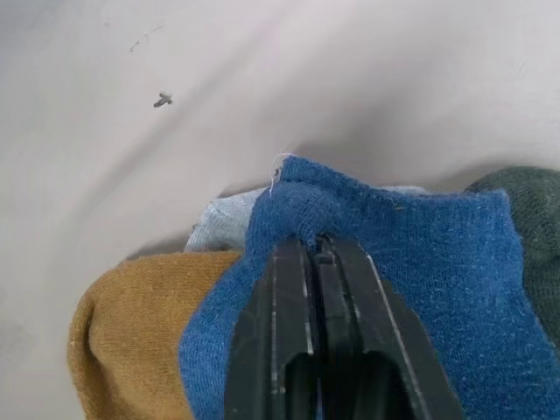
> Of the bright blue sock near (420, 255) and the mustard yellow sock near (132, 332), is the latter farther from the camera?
yep
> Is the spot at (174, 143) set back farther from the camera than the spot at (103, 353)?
yep
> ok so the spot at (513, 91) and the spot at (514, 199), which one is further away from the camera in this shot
Probably the spot at (513, 91).
